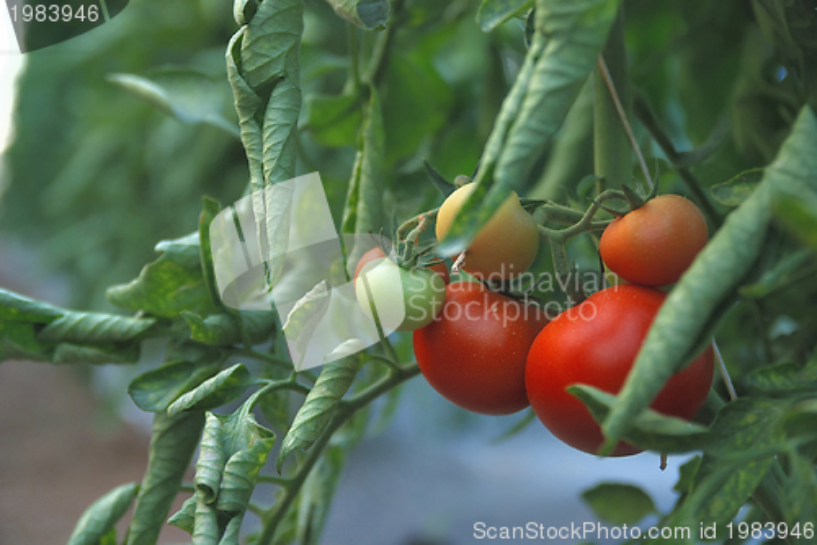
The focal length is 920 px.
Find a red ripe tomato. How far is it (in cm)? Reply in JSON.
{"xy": [603, 364], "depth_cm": 35.5}
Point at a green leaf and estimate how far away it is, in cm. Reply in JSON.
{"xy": [247, 111], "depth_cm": 36.9}
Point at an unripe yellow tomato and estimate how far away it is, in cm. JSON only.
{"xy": [494, 237], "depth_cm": 36.0}
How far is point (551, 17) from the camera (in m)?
0.297
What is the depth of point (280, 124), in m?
0.365
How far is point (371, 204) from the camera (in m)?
0.489
